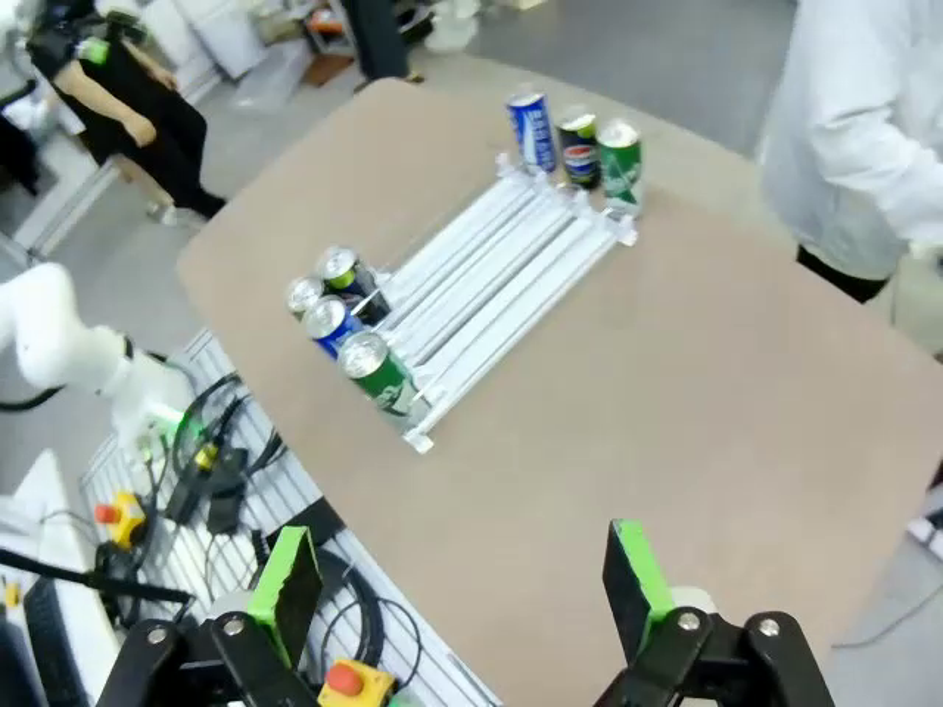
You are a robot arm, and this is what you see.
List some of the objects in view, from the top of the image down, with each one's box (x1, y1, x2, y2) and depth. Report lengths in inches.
1. blue soda can: [507, 85, 557, 172]; 25.7 in
2. black soda can: [557, 105, 601, 190]; 24.2 in
3. green soda can: [598, 118, 644, 217]; 22.5 in
4. white plastic rack: [376, 155, 637, 454]; 26.6 in
5. black soda can: [317, 246, 390, 326]; 23.5 in
6. green soda can: [286, 277, 324, 321]; 23.6 in
7. blue soda can: [302, 296, 364, 359]; 21.4 in
8. green soda can: [337, 331, 429, 427]; 20.0 in
9. black power adapter: [206, 448, 249, 535]; 32.1 in

